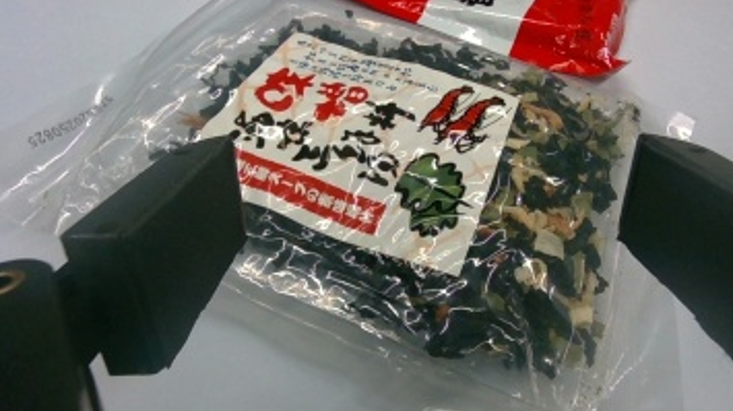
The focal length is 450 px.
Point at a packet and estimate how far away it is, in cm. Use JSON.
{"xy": [432, 162], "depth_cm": 18.2}
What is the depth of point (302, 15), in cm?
25.4
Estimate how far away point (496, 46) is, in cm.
26.3
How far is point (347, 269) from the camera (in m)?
0.161
